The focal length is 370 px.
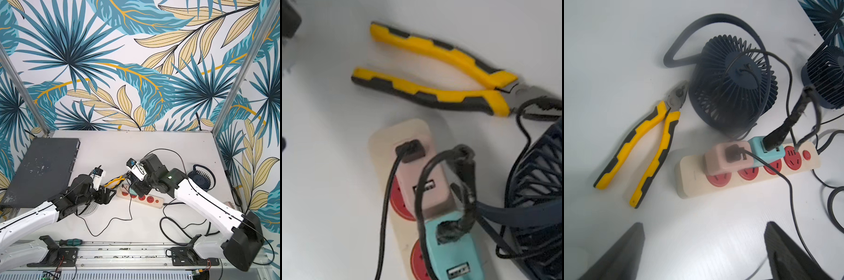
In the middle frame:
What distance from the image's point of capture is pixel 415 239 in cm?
25.0

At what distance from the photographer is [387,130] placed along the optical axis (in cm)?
26.9

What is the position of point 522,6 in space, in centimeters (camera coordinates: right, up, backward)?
(9.1, 11.0, -31.8)

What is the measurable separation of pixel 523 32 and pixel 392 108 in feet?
0.42

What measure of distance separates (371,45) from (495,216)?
0.18m

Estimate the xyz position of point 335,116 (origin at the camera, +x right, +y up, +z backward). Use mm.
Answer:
(-64, 17, -304)

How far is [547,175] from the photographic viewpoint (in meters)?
0.23

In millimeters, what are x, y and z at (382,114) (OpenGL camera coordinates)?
(-29, 19, -302)

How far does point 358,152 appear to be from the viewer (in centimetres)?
29.6

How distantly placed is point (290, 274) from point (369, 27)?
18.9 centimetres

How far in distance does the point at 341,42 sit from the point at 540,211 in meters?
0.21

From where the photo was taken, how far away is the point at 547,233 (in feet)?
0.70

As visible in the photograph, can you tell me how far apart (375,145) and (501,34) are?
141 mm

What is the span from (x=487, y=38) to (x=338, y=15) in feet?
0.41

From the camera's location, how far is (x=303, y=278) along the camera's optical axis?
0.907 feet

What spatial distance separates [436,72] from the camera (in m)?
0.31

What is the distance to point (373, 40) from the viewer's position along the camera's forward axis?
0.32 m

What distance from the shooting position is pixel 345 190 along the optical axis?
289 mm
